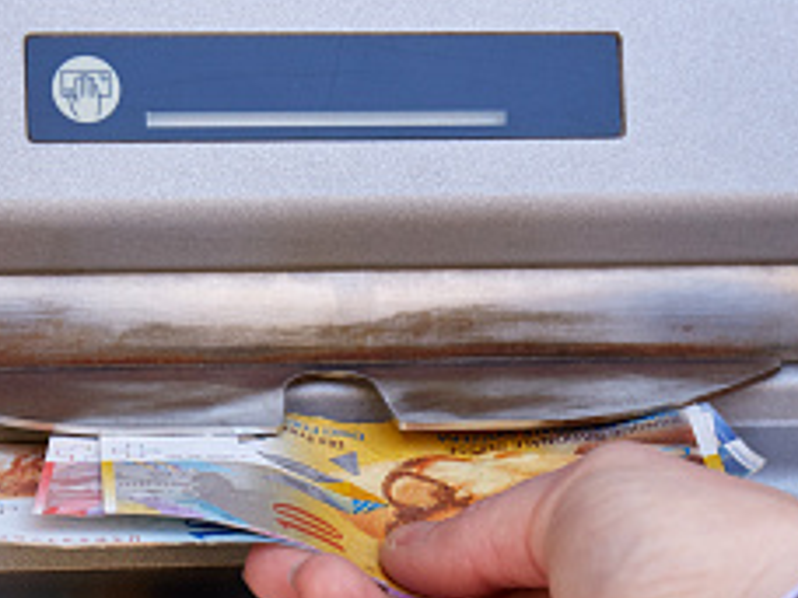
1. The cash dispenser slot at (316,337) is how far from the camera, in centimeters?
~56.4cm
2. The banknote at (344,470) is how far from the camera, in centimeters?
~55.8cm
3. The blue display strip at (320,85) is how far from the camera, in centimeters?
~55.8cm
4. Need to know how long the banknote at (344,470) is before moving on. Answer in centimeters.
~13.3cm
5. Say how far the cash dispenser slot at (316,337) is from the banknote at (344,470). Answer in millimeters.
~27mm
